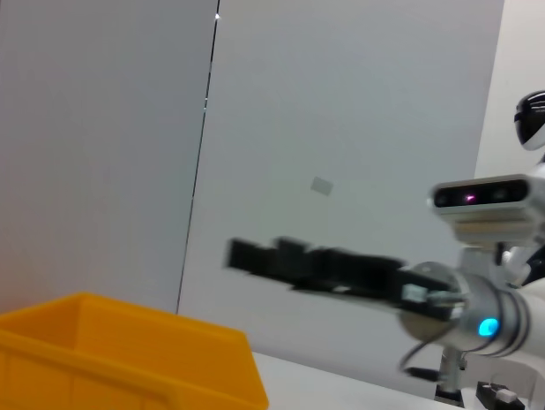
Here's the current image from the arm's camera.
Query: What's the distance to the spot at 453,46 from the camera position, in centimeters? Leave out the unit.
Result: 73.1
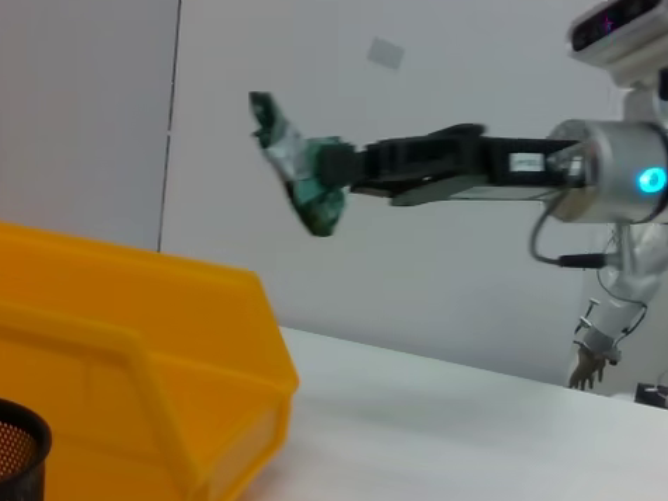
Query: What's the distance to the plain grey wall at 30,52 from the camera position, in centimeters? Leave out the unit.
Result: 59.6
